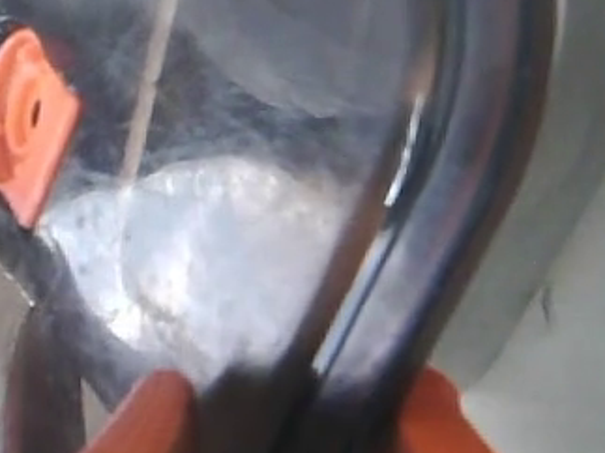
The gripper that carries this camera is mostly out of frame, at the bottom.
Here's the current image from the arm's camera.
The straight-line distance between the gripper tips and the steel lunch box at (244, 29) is 57 mm.
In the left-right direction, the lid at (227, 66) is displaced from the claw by 9 mm to the left.
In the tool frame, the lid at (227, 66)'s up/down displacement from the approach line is 42 mm up.
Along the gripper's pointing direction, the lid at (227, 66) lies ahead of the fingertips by 31 mm.
